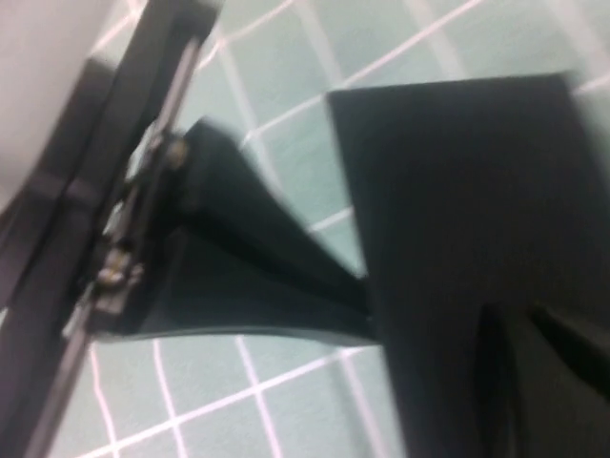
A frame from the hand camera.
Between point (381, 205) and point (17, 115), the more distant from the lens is point (381, 205).
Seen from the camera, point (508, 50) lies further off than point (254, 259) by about 68 millimetres.
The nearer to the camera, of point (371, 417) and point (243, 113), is point (371, 417).
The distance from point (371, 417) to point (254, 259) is 95 millimetres.
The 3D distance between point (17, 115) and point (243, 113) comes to 147 millimetres.
